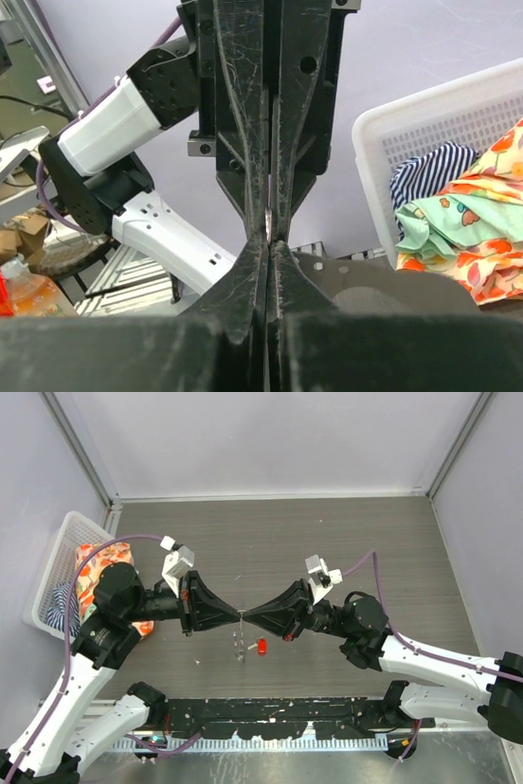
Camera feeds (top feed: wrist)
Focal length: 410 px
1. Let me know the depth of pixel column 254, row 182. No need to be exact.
That's 16 cm.
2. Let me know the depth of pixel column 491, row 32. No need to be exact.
That's 60 cm.
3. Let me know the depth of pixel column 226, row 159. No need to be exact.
That's 21 cm.
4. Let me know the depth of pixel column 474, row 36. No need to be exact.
That's 61 cm.
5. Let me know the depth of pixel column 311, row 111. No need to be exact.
That's 20 cm.
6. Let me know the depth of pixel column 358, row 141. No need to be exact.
That's 61 cm.
